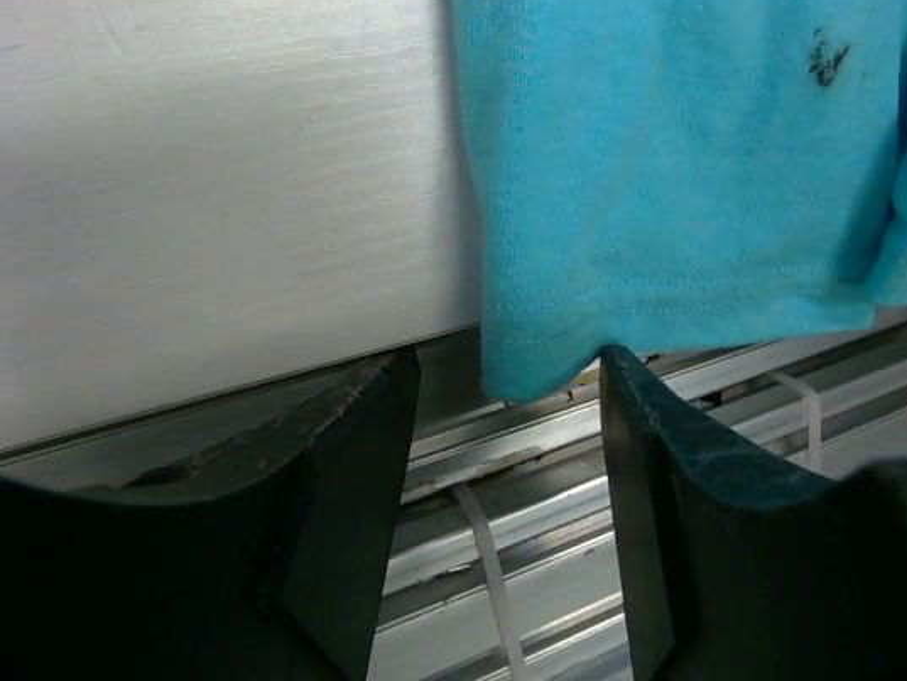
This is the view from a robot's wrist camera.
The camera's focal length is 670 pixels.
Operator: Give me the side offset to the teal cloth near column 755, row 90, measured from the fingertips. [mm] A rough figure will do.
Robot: right: 53
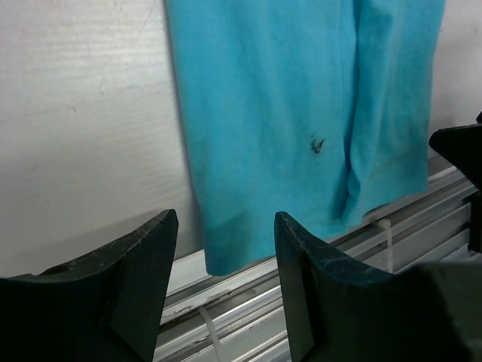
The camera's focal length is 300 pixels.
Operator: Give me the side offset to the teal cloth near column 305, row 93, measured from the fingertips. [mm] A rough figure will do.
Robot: right: 47
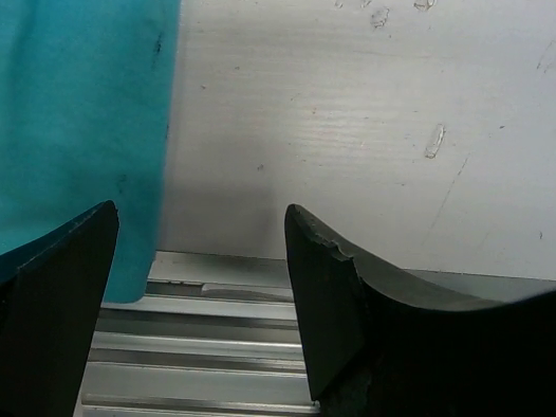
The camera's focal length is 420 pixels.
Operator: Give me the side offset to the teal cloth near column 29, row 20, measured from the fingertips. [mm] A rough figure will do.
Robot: left: 57
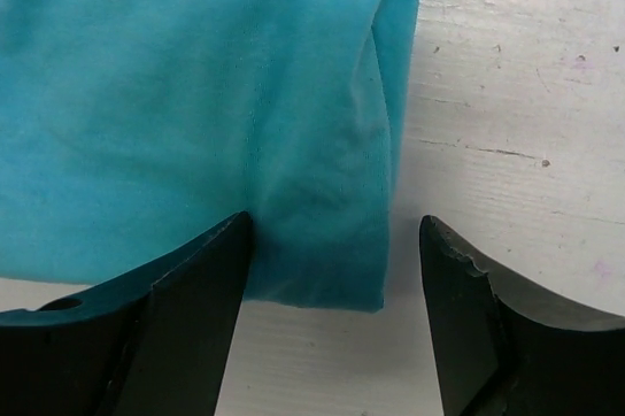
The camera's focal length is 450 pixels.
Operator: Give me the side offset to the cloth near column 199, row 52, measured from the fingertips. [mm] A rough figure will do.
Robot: left: 41
